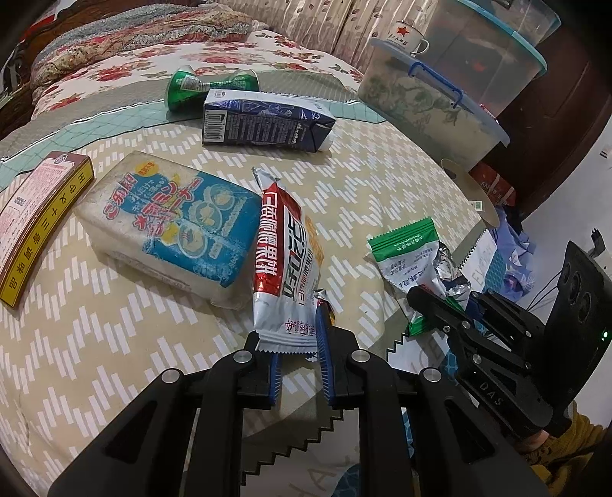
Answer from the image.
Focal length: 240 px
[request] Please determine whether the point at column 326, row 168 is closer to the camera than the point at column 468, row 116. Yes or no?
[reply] yes
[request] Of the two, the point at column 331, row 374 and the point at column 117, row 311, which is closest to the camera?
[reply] The point at column 331, row 374.
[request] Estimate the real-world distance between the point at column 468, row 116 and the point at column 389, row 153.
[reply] Approximately 34.4 centimeters.
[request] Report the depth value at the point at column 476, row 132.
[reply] It's roughly 40.6 centimeters from the lens.
